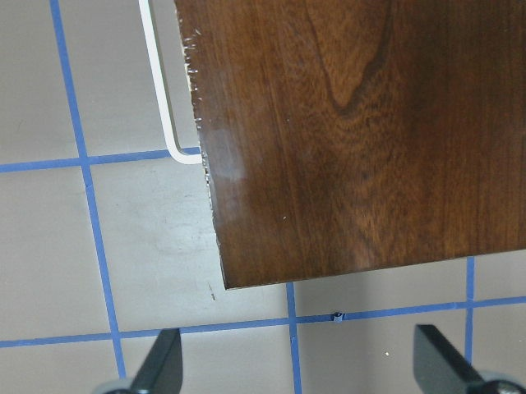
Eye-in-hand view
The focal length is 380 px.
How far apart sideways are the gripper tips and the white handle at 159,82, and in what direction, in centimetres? 9.7 centimetres to the left
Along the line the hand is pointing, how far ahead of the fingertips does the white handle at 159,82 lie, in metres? 0.157 metres
